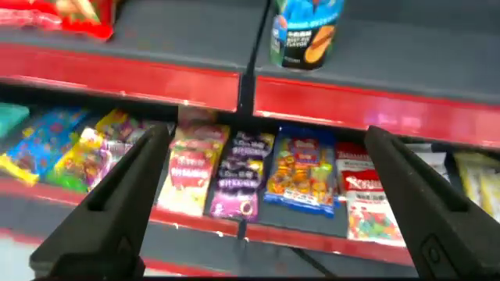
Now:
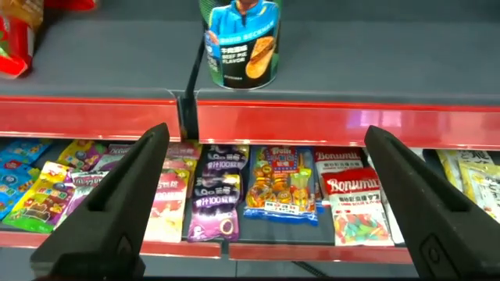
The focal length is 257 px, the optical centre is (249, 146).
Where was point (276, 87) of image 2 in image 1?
[327, 71]
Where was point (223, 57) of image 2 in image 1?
[287, 40]
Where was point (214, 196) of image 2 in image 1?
[237, 178]
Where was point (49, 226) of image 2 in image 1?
[84, 186]
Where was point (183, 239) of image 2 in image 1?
[205, 214]
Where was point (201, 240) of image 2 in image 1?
[221, 217]
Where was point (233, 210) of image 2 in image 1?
[254, 194]
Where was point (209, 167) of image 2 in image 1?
[235, 151]
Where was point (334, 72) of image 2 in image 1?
[380, 66]
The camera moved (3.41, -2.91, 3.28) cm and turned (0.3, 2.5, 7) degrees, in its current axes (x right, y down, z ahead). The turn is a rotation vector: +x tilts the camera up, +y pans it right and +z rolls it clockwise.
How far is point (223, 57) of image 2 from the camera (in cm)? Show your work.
Match in image 1: (287, 40)
Lens distortion: small
Corrected for the turn = (287, 40) rotated by (-0.3, -2.5, -7) degrees = (263, 39)
Parallax in x = 263 - 223 = 40 px
Pixels from centre = 263 - 249 = 14 px
Depth = (focal length * move right - pixels from centre * move ahead) / parallax = (257 * 3.41 - 14 * 3.28) / 40 = (876.37 - 45.92) / 40 = 830.45 / 40 = 20.8 cm
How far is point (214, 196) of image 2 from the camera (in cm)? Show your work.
Match in image 1: (237, 178)
Lens distortion: small
Corrected for the turn = (237, 178) rotated by (-0.3, -2.5, -7) degrees = (230, 181)
Parallax in x = 230 - 214 = 16 px
Pixels from centre = 230 - 249 = -19 px
Depth = (focal length * move right - pixels from centre * move ahead) / parallax = (257 * 3.41 - (-19) * 3.28) / 16 = (876.37 - (-62.32)) / 16 = 938.69 / 16 = 58.7 cm
